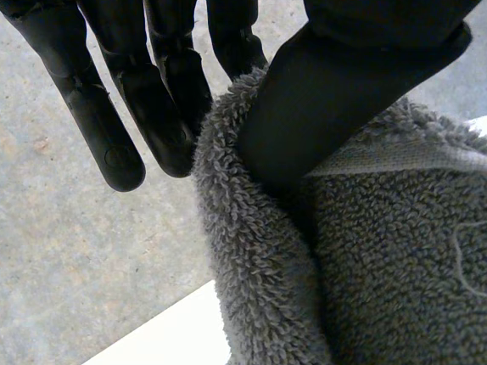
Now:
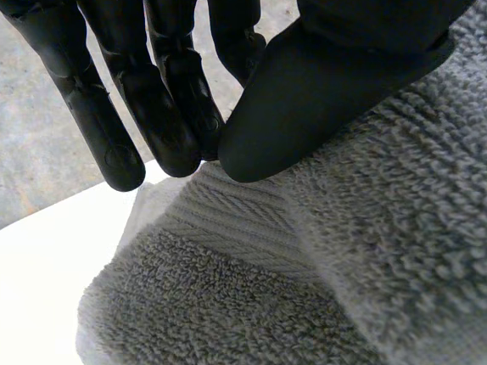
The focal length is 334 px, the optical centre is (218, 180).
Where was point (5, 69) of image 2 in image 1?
[12, 262]
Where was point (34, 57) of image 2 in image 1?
[37, 248]
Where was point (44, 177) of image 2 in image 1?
[44, 357]
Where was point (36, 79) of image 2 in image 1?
[38, 266]
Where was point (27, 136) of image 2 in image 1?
[29, 319]
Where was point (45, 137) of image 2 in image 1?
[46, 317]
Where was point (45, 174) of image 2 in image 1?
[45, 353]
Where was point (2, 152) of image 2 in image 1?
[5, 338]
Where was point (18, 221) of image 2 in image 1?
out of view
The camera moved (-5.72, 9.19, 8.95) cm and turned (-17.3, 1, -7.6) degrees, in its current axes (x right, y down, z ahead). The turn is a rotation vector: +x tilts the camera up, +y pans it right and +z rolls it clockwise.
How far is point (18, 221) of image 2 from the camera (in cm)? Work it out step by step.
Same point in image 1: out of view, so can't triangulate
Depth ≈ 56.6 cm
